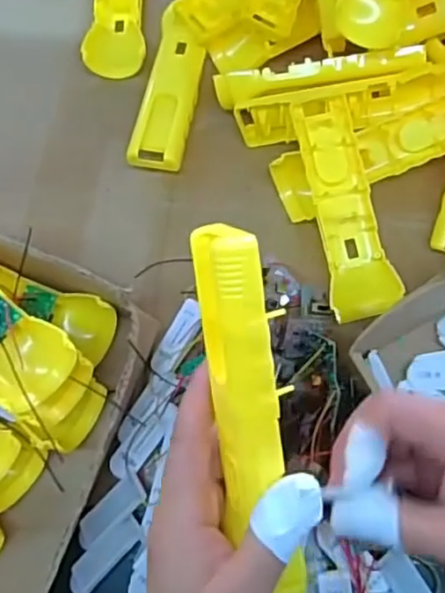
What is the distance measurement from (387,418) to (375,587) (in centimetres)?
17.0

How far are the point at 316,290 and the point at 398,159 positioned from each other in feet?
0.394

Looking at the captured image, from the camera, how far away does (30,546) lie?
0.435 meters

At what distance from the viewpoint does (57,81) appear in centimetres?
54.5

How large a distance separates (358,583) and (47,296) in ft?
0.902

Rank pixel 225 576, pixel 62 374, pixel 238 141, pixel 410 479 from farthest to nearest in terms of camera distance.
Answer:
pixel 238 141, pixel 62 374, pixel 410 479, pixel 225 576

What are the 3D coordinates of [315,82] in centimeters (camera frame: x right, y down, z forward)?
(7.3, -16.6, 46.6)

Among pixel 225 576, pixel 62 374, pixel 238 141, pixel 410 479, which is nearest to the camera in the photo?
pixel 225 576

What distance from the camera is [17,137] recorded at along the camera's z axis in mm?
538

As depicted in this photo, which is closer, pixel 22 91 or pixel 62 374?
pixel 62 374

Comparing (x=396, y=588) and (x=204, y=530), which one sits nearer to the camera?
(x=204, y=530)

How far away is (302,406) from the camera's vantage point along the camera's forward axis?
412 mm

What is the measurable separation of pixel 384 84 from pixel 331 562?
12.94 inches

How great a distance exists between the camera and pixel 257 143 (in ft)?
1.657

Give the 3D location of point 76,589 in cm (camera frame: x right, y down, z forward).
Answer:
(-9.1, 18.6, 42.7)

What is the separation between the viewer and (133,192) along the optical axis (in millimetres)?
509

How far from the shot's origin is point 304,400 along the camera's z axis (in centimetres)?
41.2

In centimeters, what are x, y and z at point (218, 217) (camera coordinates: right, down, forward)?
(-0.1, -6.4, 49.1)

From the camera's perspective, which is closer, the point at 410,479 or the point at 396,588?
the point at 410,479

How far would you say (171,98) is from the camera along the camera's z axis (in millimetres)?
498

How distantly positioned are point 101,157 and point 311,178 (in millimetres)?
185

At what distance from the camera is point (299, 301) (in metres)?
0.456
